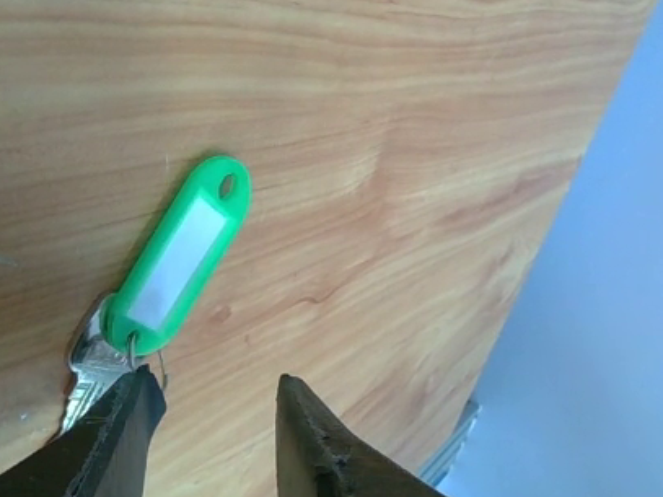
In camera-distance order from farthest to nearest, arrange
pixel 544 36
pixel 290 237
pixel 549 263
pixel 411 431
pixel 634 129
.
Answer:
pixel 549 263 > pixel 634 129 > pixel 411 431 > pixel 544 36 > pixel 290 237

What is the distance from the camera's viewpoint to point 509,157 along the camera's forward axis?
1.193 feet

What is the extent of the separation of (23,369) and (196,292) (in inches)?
1.77

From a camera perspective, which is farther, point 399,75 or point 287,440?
point 399,75

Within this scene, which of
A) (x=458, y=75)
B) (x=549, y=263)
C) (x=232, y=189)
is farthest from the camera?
(x=549, y=263)

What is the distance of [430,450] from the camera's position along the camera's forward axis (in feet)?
1.897

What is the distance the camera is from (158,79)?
5.05 inches

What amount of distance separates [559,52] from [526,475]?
1.465 ft

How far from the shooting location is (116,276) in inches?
5.56

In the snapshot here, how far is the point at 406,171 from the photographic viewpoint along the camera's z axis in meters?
0.255

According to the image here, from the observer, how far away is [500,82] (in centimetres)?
30.0

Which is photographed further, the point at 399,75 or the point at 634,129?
the point at 634,129

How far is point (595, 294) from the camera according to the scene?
2.013 ft

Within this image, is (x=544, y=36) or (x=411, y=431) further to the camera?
(x=411, y=431)

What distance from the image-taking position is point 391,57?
0.207m

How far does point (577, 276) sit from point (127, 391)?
21.59 inches

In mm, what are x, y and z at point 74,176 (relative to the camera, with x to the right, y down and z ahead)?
(-45, -13, 120)

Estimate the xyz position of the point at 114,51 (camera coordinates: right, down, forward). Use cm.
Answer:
(-3.6, -3.3, 11.6)

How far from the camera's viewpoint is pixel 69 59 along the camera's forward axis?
10.8 cm

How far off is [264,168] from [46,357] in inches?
2.77

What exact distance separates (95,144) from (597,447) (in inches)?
24.20

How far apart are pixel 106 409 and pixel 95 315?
3.2 centimetres

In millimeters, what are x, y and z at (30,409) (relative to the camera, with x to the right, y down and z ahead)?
(-61, 33, 134)
